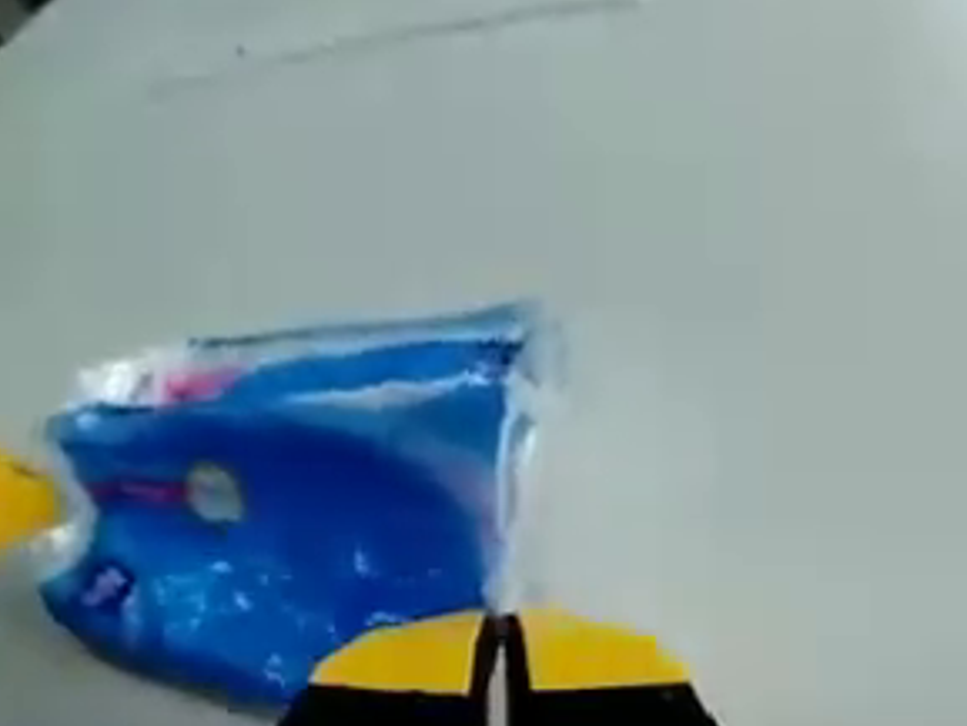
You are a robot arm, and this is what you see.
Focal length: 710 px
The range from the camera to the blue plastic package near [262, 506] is 16.1 centimeters.
